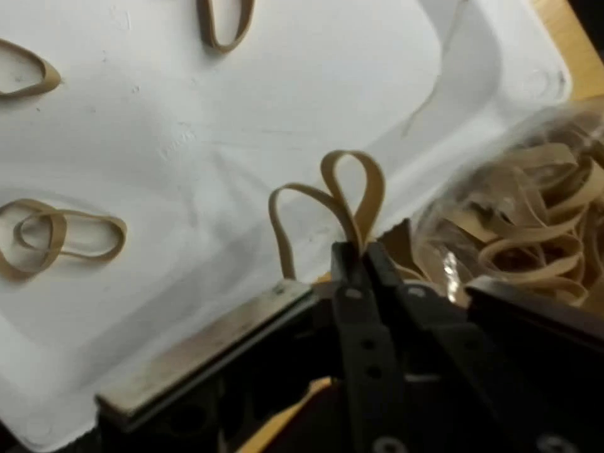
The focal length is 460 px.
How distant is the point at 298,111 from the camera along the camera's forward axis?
23.3cm

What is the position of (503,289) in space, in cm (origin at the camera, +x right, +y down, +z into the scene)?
(5.3, 1.7, 12.4)

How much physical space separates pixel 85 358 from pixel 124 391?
0.638 ft

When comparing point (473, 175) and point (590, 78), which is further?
point (590, 78)

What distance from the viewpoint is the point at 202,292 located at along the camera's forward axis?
24.9cm

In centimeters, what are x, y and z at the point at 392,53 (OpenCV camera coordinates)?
(4.4, -8.6, 23.0)

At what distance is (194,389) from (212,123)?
170 mm

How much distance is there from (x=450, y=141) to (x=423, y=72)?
3.8cm

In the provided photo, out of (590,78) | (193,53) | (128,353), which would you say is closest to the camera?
(193,53)

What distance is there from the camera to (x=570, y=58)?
39.3cm

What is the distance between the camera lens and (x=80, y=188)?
23.6 centimetres

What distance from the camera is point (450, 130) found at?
237 millimetres

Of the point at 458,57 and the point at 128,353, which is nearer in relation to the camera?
the point at 458,57

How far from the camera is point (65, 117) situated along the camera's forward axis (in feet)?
0.752

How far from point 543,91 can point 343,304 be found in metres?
0.182

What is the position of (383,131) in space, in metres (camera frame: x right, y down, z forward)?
(0.041, -0.048, 0.237)

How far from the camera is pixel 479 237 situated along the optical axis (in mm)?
252

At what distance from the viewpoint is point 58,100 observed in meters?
0.227

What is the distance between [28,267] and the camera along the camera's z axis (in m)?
0.243

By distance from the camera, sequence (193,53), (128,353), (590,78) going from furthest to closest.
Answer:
(590,78) > (128,353) > (193,53)

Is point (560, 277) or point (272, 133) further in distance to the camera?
point (560, 277)

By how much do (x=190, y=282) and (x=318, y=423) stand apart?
178 mm

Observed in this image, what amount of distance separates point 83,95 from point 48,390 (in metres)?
0.166
